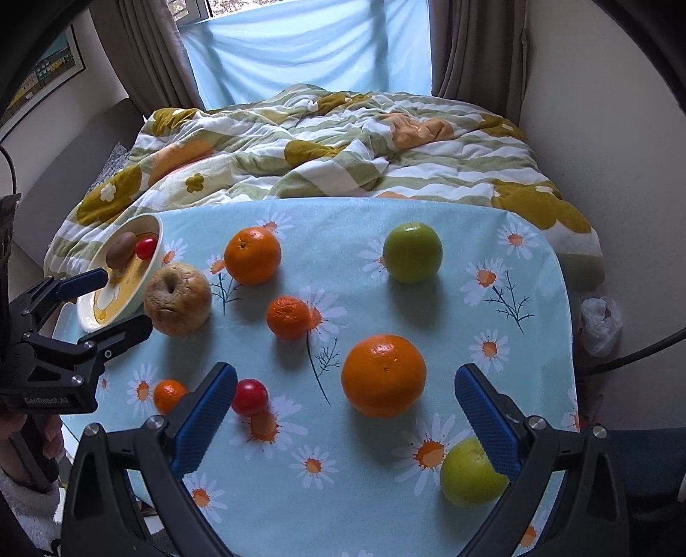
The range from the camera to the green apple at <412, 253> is 20.9 centimeters.
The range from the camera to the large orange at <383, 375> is 15.6 centimeters.
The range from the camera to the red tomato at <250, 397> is 18.0 centimeters.
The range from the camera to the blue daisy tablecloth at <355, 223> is 28.7 centimeters.
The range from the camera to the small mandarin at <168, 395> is 17.8 centimeters.
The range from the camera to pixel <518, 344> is 19.7 centimeters.
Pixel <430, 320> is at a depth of 22.1 centimeters.
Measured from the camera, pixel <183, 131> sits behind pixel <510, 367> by 52.6 centimeters.
